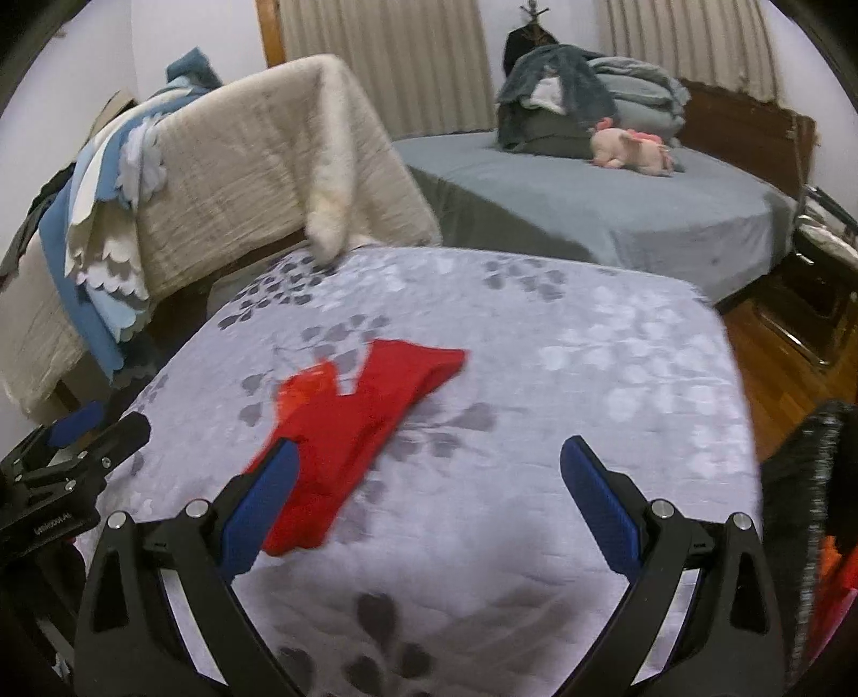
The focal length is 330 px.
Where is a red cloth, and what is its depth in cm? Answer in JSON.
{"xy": [338, 431], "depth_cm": 16.6}
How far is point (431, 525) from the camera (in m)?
0.16
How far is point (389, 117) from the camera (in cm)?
190.1
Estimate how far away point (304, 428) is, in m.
0.16
